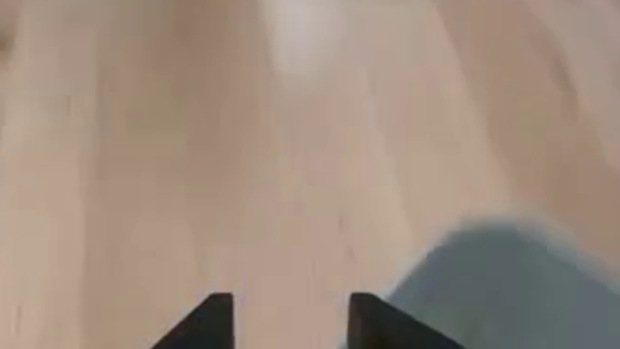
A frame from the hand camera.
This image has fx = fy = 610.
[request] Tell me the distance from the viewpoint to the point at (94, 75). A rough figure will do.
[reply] 30cm
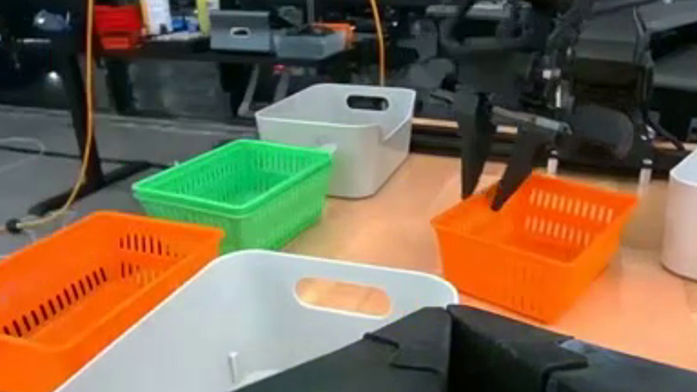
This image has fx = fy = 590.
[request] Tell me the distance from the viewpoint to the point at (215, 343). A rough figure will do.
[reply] 33cm
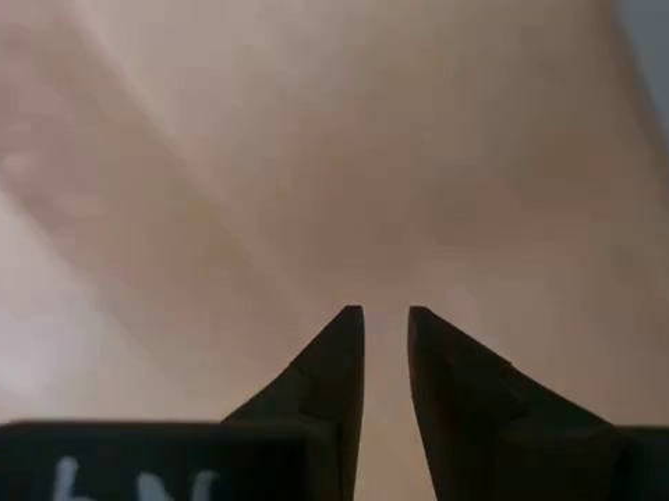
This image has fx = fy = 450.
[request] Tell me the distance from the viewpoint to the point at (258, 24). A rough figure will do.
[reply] 11cm
